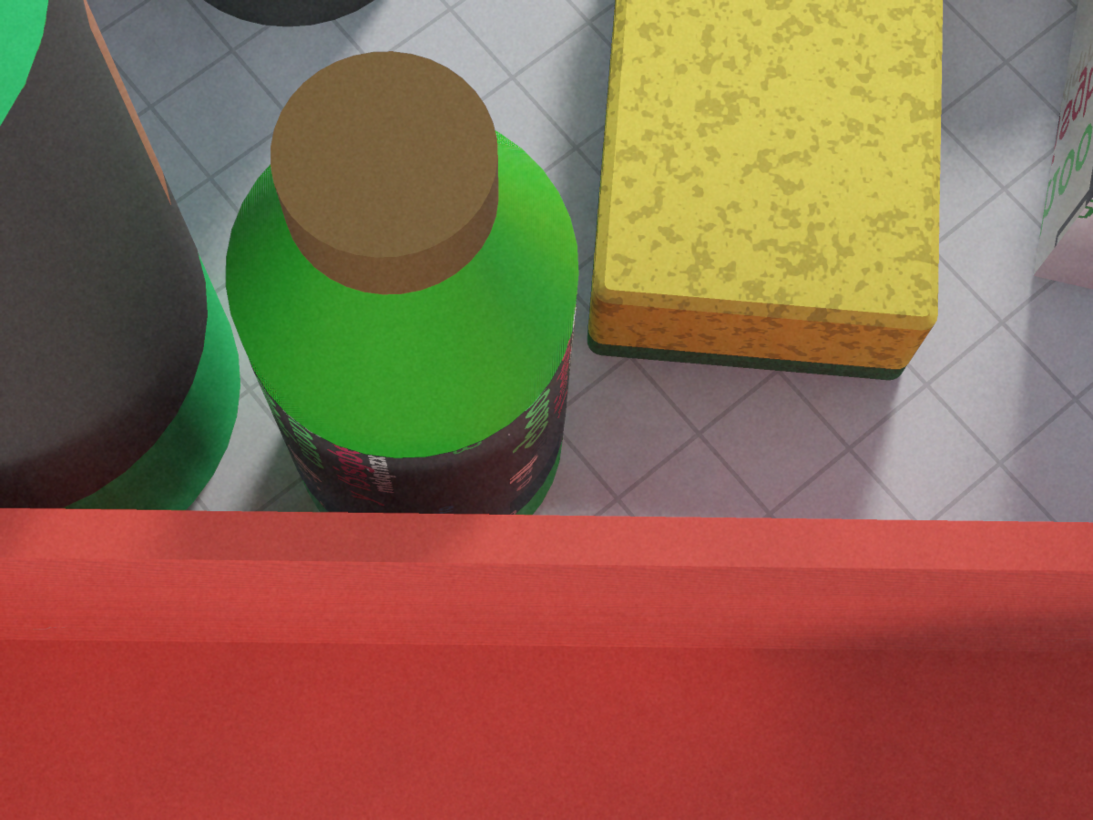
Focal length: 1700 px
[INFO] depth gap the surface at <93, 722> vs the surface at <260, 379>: 0.056 metres
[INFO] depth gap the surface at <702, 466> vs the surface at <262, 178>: 0.083 metres
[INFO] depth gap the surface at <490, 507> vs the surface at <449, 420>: 0.054 metres
